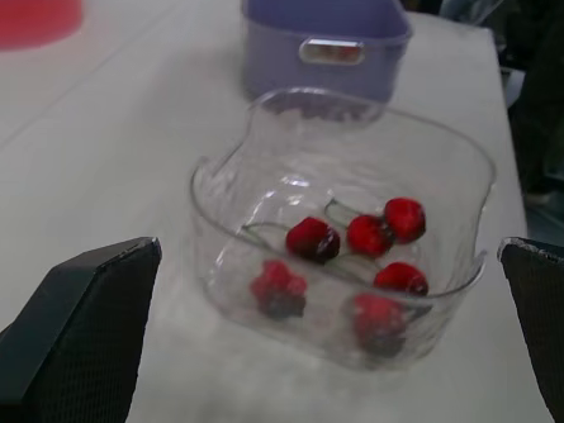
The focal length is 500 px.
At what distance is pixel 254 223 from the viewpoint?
33.1cm

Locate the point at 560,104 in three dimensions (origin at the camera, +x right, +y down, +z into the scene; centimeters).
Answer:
(51.1, -19.6, 90.5)

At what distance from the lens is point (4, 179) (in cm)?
33.8

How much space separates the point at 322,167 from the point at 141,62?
23.0cm

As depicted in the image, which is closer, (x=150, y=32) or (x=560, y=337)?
(x=560, y=337)

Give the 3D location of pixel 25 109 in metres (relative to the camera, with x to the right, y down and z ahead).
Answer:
(-0.209, -0.083, 0.407)

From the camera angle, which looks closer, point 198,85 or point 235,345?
point 235,345

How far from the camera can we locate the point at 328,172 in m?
0.378

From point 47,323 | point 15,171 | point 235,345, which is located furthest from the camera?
point 15,171

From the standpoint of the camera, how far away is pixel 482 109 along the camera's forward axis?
510mm

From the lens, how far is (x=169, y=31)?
1.799 feet

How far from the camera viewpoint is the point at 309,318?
267 millimetres

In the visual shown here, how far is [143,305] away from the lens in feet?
0.300

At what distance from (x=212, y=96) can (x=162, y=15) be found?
0.193 metres

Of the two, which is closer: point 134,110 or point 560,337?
point 560,337

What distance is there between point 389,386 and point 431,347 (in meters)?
0.035

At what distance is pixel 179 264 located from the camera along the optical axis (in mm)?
294

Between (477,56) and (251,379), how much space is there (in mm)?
574

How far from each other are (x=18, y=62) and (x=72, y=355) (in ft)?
1.603

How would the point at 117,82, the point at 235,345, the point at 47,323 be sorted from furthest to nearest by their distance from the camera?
the point at 117,82 > the point at 235,345 > the point at 47,323

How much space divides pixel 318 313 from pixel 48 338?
21.2cm

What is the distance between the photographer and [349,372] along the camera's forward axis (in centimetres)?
25.7

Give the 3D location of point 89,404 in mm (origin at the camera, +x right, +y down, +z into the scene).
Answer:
(-26, 26, 67)
